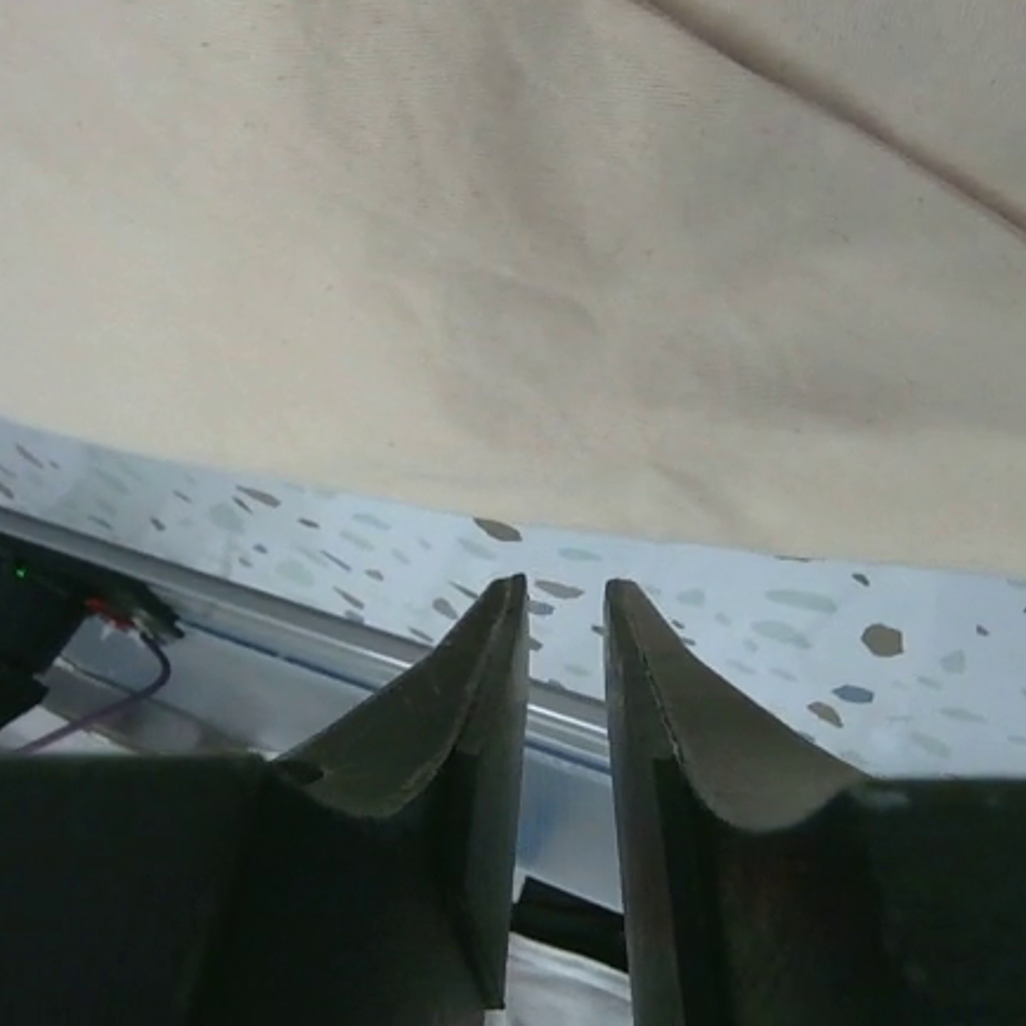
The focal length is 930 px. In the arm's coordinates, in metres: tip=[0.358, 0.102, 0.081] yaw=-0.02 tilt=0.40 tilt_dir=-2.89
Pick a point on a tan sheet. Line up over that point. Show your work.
Tan sheet: pixel (828, 223)
Going straight down, the gripper lands at: (691, 308)
Error right in the picture ≈ 0.021 m
Error up in the picture ≈ 0.029 m
Picture right, in the arm's axes = (cos(yaw), sin(yaw)) = (cos(-0.02), sin(-0.02)) = (1.000, -0.020)
Picture up, in the arm's axes = (-sin(yaw), cos(yaw)) = (0.020, 1.000)
Move = error right × picture right + error up × picture up = 0.021 × (1.000, -0.020) + 0.029 × (0.020, 1.000) = (0.022, 0.029) m
Target = tip + move = (0.358, 0.102) + (0.022, 0.029) = (0.380, 0.131) m
Length of the move = √(0.022² + 0.029²) = 0.036 m
Lined up before moving (within 0.02 m)? 0.036 ≥ 0.02, so no
